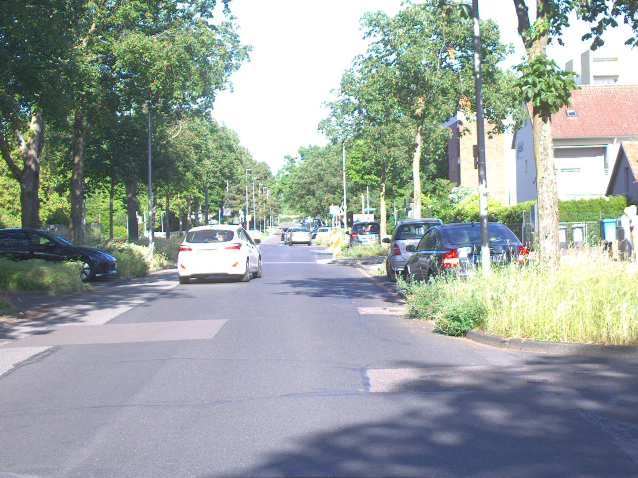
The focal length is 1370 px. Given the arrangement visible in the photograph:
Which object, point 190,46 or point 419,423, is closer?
point 419,423

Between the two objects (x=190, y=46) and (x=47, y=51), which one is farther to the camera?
(x=190, y=46)

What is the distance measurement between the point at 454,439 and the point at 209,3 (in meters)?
31.3

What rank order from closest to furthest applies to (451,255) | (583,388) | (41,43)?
(583,388) < (451,255) < (41,43)

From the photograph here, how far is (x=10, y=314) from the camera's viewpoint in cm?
2326

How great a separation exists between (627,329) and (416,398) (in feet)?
14.9

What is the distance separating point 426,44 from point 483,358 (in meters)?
25.0

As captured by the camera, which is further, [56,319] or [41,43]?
[41,43]

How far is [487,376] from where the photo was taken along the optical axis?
12744mm

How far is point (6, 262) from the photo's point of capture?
32.1 meters

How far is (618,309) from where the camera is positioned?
49.8ft

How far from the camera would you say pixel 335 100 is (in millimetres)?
58456

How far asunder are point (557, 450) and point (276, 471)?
1.92 metres

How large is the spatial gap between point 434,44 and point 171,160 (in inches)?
823

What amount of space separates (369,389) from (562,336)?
443cm

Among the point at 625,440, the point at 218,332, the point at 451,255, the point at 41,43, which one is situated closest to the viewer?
the point at 625,440

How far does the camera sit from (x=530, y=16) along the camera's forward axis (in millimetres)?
19167

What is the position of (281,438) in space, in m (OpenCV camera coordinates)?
(-0.25, 1.33, 9.15)

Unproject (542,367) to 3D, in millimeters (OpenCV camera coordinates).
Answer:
(2207, 1259, 13491)

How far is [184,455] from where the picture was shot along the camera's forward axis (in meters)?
8.62

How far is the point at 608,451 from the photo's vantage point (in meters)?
8.64

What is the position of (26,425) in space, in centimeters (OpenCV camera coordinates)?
(-218, 138, 1017)

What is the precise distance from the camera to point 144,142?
190ft
